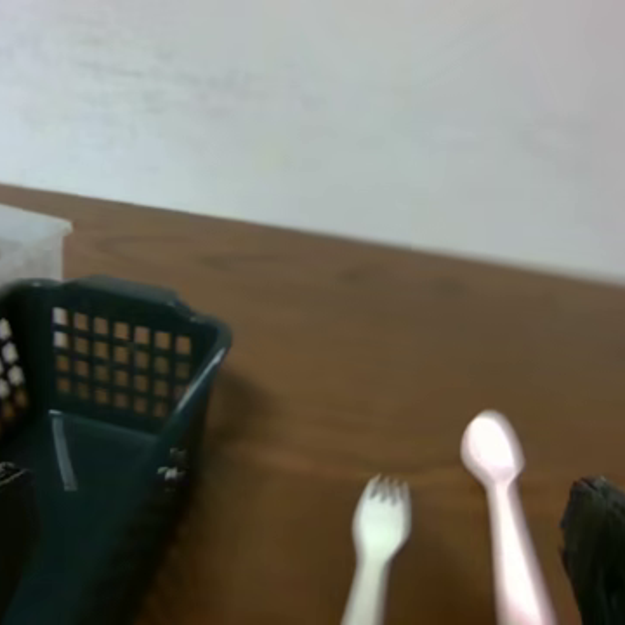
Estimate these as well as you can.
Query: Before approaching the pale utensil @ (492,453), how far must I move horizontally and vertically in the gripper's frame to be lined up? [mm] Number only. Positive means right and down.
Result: 119, 152
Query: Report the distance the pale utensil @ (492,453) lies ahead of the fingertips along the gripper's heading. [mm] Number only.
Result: 206
